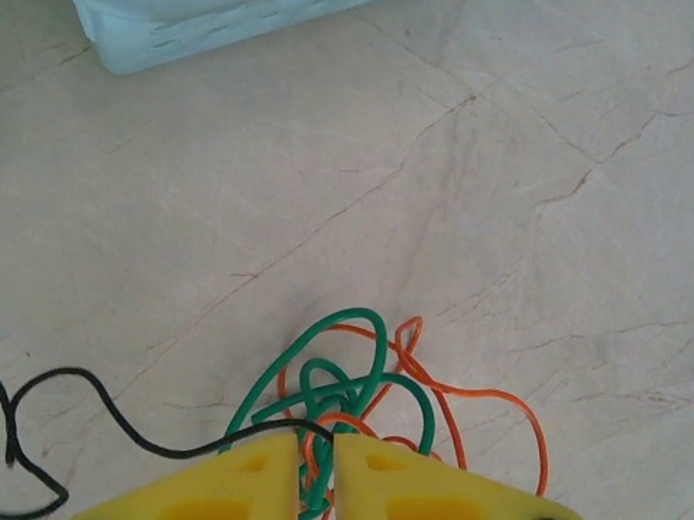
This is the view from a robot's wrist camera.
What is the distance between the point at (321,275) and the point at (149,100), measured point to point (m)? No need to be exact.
0.07 m
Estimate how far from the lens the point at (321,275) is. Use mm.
178 mm
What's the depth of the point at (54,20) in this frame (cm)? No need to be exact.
15 cm
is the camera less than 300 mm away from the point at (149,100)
yes
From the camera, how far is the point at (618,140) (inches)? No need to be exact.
9 in
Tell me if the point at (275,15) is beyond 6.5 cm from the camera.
yes
